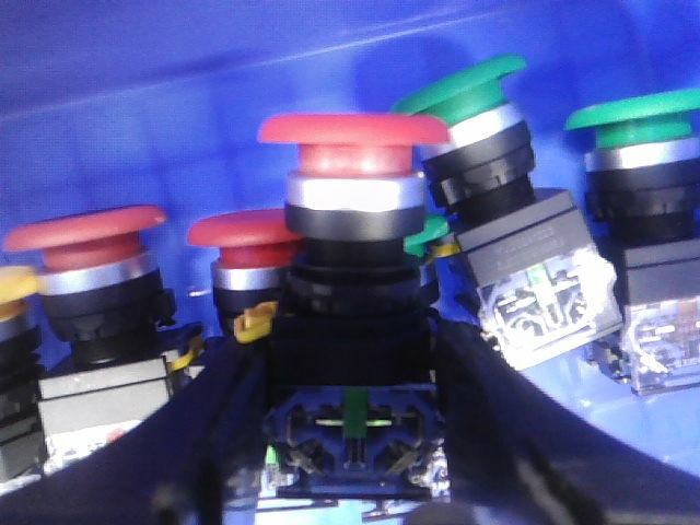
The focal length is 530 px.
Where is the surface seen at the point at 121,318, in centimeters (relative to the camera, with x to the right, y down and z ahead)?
(-5.8, 2.0, 13.7)

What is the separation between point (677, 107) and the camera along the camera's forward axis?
135 millimetres

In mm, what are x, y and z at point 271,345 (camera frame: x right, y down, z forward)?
(-17, 22, 112)

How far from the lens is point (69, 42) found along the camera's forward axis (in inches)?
6.16

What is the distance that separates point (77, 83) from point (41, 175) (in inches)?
1.14

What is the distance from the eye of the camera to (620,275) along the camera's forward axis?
0.15 m

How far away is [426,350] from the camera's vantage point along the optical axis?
0.11 meters

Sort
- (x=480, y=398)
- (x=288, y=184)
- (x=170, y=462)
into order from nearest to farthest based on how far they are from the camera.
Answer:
1. (x=170, y=462)
2. (x=480, y=398)
3. (x=288, y=184)

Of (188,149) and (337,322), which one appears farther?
(188,149)

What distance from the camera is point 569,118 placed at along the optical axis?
0.15 m

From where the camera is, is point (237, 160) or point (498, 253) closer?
point (498, 253)

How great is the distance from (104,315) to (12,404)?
32 millimetres

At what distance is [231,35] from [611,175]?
11.4 centimetres

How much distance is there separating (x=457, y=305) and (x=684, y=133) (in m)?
0.08

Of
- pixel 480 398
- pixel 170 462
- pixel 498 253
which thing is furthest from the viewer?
pixel 498 253

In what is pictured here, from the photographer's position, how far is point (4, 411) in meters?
0.14

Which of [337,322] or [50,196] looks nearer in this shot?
[337,322]

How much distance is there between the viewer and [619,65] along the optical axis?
6.41 inches

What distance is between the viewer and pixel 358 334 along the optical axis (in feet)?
0.35

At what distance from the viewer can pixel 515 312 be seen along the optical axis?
0.472ft

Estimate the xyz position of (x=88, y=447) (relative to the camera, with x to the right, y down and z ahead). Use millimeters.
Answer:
(-66, 53, 136)

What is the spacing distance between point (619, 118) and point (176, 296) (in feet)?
0.44
